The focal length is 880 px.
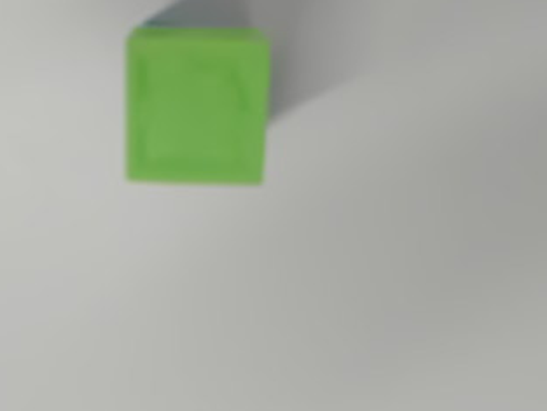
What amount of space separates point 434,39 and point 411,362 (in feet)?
0.566

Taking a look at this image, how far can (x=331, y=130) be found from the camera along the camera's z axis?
445mm

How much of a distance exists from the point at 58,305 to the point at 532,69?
0.266 meters

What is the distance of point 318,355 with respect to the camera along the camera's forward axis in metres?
0.481

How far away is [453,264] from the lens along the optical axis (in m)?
0.472

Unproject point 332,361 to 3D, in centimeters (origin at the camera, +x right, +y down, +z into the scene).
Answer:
(3.2, 8.4, 48.3)

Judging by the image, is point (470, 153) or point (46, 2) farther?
point (470, 153)

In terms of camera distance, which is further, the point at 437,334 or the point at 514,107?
the point at 437,334

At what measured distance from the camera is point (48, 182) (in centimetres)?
44.1

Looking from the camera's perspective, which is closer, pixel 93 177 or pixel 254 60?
pixel 254 60

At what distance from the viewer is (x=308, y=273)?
1.533ft

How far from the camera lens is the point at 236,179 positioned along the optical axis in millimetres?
340

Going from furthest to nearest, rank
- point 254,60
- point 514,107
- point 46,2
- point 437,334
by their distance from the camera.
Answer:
1. point 437,334
2. point 514,107
3. point 46,2
4. point 254,60

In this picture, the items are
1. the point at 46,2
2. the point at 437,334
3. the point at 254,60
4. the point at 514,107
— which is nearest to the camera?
the point at 254,60

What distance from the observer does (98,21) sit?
420 mm

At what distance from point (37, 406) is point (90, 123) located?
0.532 ft

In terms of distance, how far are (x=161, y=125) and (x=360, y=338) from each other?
20.2 centimetres

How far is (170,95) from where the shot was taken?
12.90 inches

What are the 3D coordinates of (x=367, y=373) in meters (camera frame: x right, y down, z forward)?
(0.051, 0.091, 0.487)

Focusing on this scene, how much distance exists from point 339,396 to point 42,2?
25.9cm

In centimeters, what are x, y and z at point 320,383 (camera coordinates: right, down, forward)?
(2.5, 9.7, 48.6)

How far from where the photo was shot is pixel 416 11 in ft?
1.416

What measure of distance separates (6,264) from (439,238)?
0.740ft
